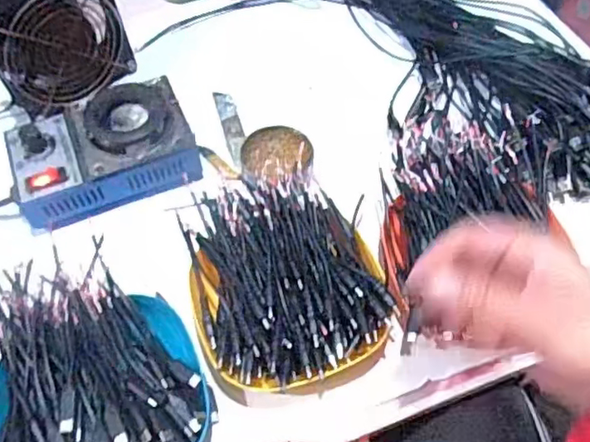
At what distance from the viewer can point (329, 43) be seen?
62.2cm

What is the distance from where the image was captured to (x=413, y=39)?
604 millimetres

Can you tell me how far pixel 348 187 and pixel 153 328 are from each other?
19.3cm

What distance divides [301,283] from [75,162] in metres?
0.224

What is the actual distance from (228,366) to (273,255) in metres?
0.085

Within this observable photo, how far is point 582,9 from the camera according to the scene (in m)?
0.969

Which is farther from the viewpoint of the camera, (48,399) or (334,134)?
(334,134)

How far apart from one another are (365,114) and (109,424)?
35.1 centimetres

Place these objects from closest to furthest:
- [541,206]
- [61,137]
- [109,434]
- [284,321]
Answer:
[109,434], [284,321], [541,206], [61,137]

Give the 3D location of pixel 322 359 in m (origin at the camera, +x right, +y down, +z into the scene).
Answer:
(0.019, 0.094, 0.394)

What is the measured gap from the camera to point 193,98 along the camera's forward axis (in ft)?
1.910

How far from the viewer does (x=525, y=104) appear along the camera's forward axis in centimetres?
52.5

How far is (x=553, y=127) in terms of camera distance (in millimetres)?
503

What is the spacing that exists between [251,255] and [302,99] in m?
0.208

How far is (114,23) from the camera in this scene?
0.568m

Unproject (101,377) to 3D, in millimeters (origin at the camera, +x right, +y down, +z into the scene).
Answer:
(-125, 102, 379)

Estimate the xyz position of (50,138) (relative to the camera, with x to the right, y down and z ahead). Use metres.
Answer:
(-0.208, -0.070, 0.509)

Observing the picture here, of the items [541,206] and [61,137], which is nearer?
[541,206]

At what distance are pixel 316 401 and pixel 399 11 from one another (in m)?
0.419

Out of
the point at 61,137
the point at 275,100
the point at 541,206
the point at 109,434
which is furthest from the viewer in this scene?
the point at 275,100

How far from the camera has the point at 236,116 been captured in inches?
22.30

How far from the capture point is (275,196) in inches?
18.12
